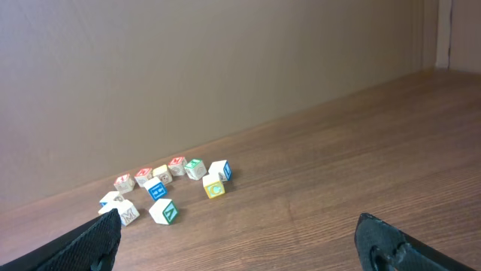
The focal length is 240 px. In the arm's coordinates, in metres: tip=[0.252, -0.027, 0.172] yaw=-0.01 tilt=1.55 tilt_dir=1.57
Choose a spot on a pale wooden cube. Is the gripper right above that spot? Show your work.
Pale wooden cube: at (162, 211)
Spot straight below the gripper: below the picture
Error right in the picture ≈ -0.180 m
Error up in the picture ≈ 0.229 m
Picture right, in the arm's axes = (cos(yaw), sin(yaw)) = (cos(-0.01), sin(-0.01)) = (1.000, -0.010)
Picture up, in the arm's axes = (-sin(yaw), cos(yaw)) = (0.010, 1.000)
Move = error right × picture right + error up × picture up = -0.180 × (1.000, -0.010) + 0.229 × (0.010, 1.000) = (-0.178, 0.231) m
Target = tip + move = (0.252, -0.027) + (-0.178, 0.231) = (0.074, 0.204) m
Distance to move = √((-0.178)² + 0.231²) = 0.292 m
Lined up (within 0.02 m)? 0.292 ≥ 0.02, so no
